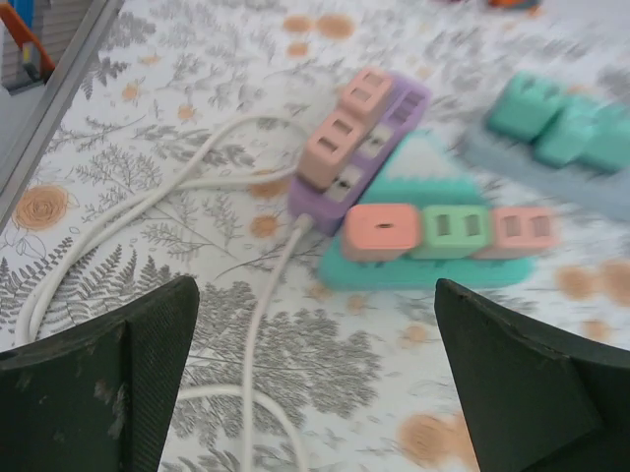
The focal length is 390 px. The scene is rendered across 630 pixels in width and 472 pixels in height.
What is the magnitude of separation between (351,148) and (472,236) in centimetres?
9.7

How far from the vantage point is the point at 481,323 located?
10.5cm

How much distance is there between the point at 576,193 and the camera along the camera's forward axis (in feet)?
1.05

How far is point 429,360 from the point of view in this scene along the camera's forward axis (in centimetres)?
27.0

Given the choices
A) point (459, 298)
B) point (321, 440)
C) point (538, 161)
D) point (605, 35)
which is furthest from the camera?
point (605, 35)

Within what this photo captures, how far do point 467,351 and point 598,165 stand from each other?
0.28 m

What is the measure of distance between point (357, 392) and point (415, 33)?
371 millimetres

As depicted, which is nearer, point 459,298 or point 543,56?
point 459,298

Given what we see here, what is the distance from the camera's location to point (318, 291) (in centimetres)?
28.7

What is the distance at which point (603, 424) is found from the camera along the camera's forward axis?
6.0 cm

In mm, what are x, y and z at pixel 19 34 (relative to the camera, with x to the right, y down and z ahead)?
(-287, -198, 376)

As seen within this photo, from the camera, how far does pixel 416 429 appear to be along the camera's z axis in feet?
0.82

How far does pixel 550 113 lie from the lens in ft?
0.94

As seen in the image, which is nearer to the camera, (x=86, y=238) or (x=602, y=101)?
(x=86, y=238)

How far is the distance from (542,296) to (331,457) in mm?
198

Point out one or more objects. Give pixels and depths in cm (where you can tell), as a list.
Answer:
- white cord (254, 327)
- purple socket strip (389, 122): 32.0 cm
- pale blue socket strip (512, 162): 32.2 cm
- teal socket strip (413, 270): 26.7 cm

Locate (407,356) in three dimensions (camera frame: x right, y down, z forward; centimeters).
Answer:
(6.7, 8.4, 27.0)

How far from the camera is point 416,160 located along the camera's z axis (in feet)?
0.93
